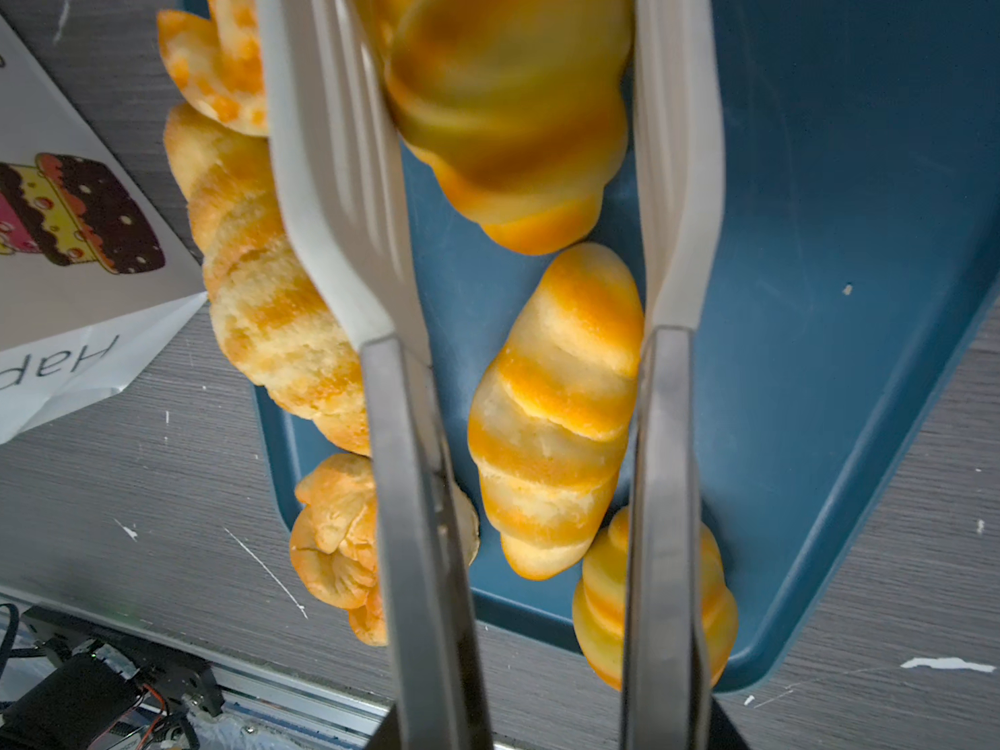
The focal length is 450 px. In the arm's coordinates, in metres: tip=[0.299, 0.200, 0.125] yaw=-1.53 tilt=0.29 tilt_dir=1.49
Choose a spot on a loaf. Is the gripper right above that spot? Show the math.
Loaf: pixel (552, 408)
Where the gripper would land: (614, 465)
Offset right in the picture ≈ -0.020 m
Offset up in the picture ≈ 0.023 m
Picture right, in the arm's axes = (cos(yaw), sin(yaw)) = (cos(-1.53), sin(-1.53)) = (0.041, -0.999)
Picture up, in the arm's axes = (-sin(yaw), cos(yaw)) = (0.999, 0.041)
Move = offset right * picture right + offset up * picture up = -0.020 * (0.041, -0.999) + 0.023 * (0.999, 0.041) = (0.022, 0.021) m
Target = tip + move = (0.299, 0.200) + (0.022, 0.021) = (0.321, 0.221) m
Length of the move = sqrt(0.022^2 + 0.021^2) = 0.030 m
Lined up (within 0.02 m)? 0.030 >= 0.02, so no
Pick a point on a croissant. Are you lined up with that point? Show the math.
Croissant: pixel (283, 338)
Where the gripper would land: (614, 465)
Offset right in the picture ≈ -0.110 m
Offset up in the picture ≈ 0.042 m
Picture right, in the arm's axes = (cos(yaw), sin(yaw)) = (cos(-1.53), sin(-1.53)) = (0.041, -0.999)
Picture up, in the arm's axes = (-sin(yaw), cos(yaw)) = (0.999, 0.041)
Move = offset right * picture right + offset up * picture up = -0.110 * (0.041, -0.999) + 0.042 * (0.999, 0.041) = (0.037, 0.112) m
Target = tip + move = (0.299, 0.200) + (0.037, 0.112) = (0.336, 0.312) m
Length of the move = sqrt(0.037^2 + 0.112^2) = 0.118 m
Lined up (within 0.02 m)? 0.118 >= 0.02, so no
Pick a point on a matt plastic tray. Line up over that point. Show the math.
Matt plastic tray: pixel (911, 116)
Where the gripper would land: (614, 465)
Offset right in the picture ≈ 0.074 m
Offset up in the picture ≈ 0.102 m
Picture right, in the arm's axes = (cos(yaw), sin(yaw)) = (cos(-1.53), sin(-1.53)) = (0.041, -0.999)
Picture up, in the arm's axes = (-sin(yaw), cos(yaw)) = (0.999, 0.041)
Move = offset right * picture right + offset up * picture up = 0.074 * (0.041, -0.999) + 0.102 * (0.999, 0.041) = (0.105, -0.070) m
Target = tip + move = (0.299, 0.200) + (0.105, -0.070) = (0.404, 0.130) m
Length of the move = sqrt(0.105^2 + (-0.070)^2) = 0.126 m
Lined up already (within 0.02 m)? 0.126 >= 0.02, so no
